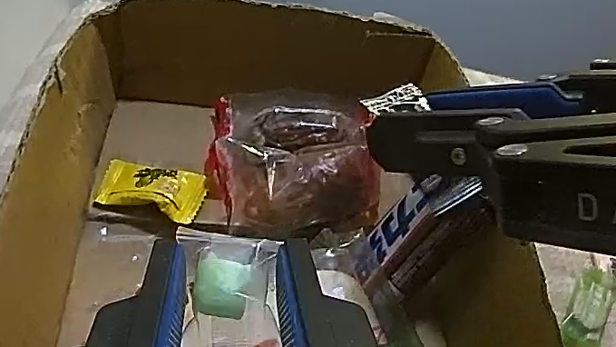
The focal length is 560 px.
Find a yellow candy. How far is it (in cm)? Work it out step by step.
Position in the image: (150, 189)
Edges: (97, 182), (204, 200)
Size in pixels = sqrt((204 - 97)**2 + (200 - 182)**2) = 109 px
Real size ~ 4.8 cm
Depth = focal length * real size / size in pixels = 560 * 4.8 / 109 = 24.7 cm
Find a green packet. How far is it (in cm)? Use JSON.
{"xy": [590, 305], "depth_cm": 21.6}
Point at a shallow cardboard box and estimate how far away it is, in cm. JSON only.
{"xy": [24, 236], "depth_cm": 17.2}
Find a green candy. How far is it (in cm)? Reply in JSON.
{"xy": [226, 288], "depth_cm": 12.2}
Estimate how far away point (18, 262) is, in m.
0.165
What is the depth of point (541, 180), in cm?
8.9
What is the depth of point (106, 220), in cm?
23.0
